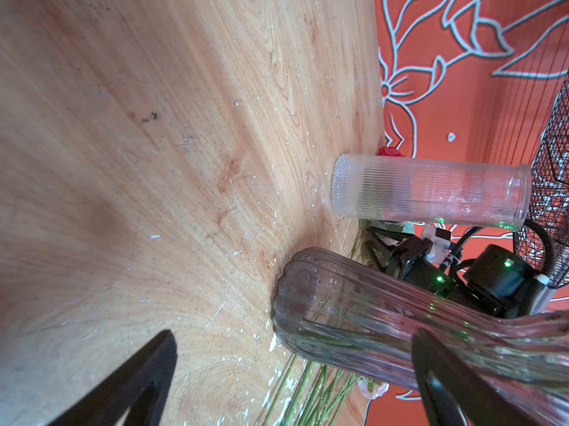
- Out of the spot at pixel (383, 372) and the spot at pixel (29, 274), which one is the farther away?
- Between the spot at pixel (29, 274) and the spot at pixel (383, 372), the one that lies farther from the camera is the spot at pixel (383, 372).
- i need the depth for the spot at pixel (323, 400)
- The spot at pixel (323, 400) has a depth from the camera of 14.2 inches.
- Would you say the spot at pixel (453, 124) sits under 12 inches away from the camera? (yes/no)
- No
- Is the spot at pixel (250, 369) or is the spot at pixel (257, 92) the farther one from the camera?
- Between the spot at pixel (257, 92) and the spot at pixel (250, 369), the one that lies farther from the camera is the spot at pixel (250, 369).
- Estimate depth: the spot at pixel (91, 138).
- From the look of it, the spot at pixel (91, 138) is 4.2 inches from the camera.
